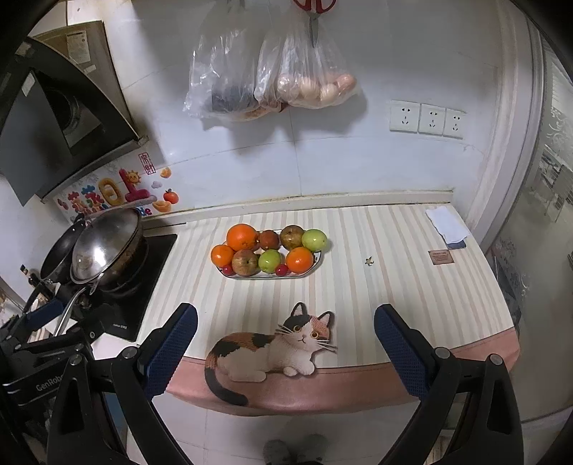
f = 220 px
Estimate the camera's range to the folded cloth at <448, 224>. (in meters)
Roughly 0.537 meters.
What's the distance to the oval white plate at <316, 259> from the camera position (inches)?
I'd estimate 20.9 inches.
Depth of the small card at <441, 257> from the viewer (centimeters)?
I'd estimate 48.9 centimeters.
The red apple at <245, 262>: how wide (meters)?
It's about 0.064 meters across.
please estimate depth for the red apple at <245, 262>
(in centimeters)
Roughly 51.1 centimeters.
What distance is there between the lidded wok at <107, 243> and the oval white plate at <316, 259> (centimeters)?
Somewhere around 57.9 centimeters.
